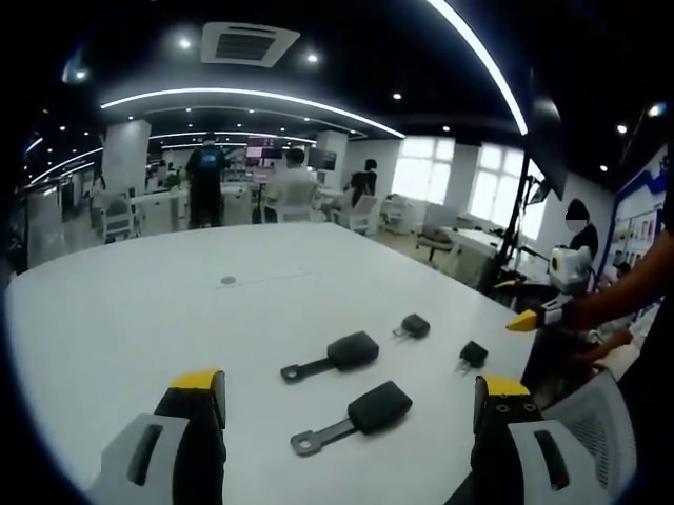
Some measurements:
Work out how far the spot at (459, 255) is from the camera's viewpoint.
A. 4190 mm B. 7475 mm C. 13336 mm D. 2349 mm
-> D
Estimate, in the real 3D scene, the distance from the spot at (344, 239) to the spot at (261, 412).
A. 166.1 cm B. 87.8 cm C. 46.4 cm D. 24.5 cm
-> B
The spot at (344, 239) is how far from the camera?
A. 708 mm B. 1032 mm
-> B
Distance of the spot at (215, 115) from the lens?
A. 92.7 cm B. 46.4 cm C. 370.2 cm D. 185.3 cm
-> C
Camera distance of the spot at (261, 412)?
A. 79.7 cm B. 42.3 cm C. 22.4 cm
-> C
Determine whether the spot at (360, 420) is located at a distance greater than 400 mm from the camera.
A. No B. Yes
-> A
